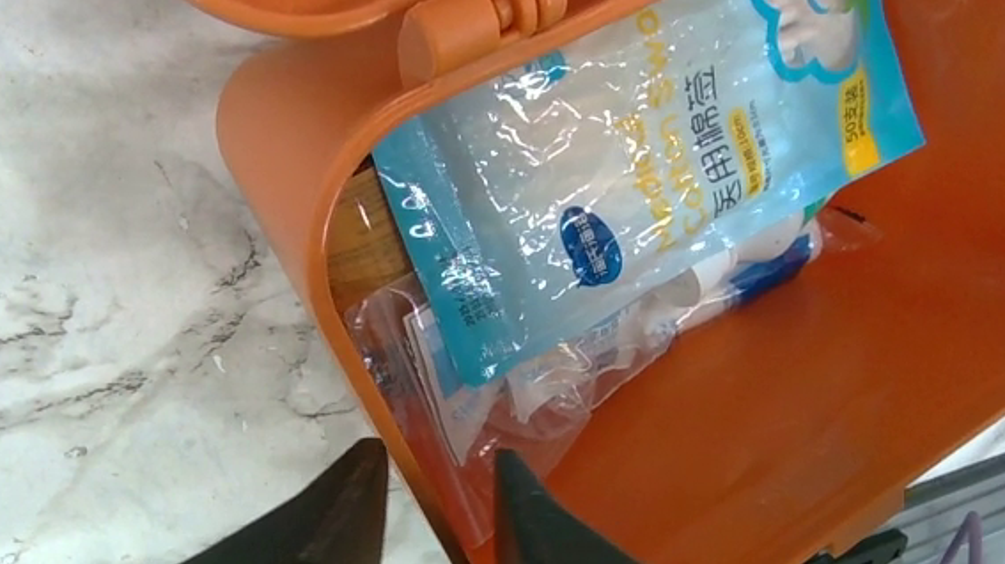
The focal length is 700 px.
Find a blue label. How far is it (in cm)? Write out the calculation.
Position in the image: (587, 236)
Edges: (575, 206), (606, 283)
Apparent size = sqrt((606 - 575)^2 + (283 - 206)^2) = 83 px
Physical size ≈ 2.4 cm
Depth = focal length * physical size / apparent size = 700 * 2.4 / 83 = 20.2 cm
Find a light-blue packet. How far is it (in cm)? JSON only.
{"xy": [571, 183], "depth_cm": 18.4}
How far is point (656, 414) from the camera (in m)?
0.242
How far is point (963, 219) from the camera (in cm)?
23.3
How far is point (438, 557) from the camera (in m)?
0.307
